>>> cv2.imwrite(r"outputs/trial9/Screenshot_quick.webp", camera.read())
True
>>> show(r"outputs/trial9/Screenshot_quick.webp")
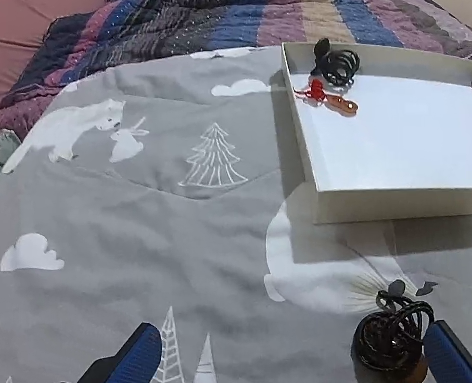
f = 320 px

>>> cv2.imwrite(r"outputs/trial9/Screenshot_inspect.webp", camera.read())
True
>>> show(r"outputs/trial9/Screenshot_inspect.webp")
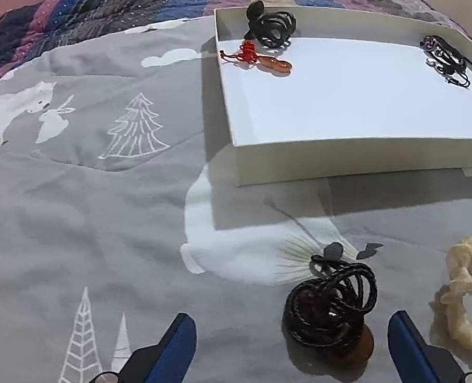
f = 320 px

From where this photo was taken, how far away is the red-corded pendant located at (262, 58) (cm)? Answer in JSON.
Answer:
{"answer_cm": 28.6}
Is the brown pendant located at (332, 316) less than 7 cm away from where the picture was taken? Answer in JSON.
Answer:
{"answer": false}
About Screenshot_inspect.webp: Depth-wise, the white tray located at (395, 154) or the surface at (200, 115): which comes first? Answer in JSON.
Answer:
{"answer": "white tray located at (395, 154)"}
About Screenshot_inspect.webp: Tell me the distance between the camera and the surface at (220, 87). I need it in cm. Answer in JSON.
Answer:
{"answer_cm": 27.1}
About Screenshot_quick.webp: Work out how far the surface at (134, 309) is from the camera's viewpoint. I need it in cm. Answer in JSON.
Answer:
{"answer_cm": 18.4}
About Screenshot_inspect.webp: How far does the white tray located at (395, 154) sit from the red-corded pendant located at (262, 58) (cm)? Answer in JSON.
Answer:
{"answer_cm": 16.3}
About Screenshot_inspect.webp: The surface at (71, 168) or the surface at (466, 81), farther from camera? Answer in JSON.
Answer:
{"answer": "surface at (466, 81)"}
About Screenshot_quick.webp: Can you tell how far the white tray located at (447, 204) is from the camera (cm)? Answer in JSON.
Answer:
{"answer_cm": 19.0}
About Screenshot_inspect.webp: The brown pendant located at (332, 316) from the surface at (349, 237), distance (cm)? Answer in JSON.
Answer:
{"answer_cm": 5.6}
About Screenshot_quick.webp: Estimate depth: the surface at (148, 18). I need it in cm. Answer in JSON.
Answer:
{"answer_cm": 133.4}
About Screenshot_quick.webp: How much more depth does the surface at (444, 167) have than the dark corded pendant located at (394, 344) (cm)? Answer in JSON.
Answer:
{"answer_cm": 10.0}
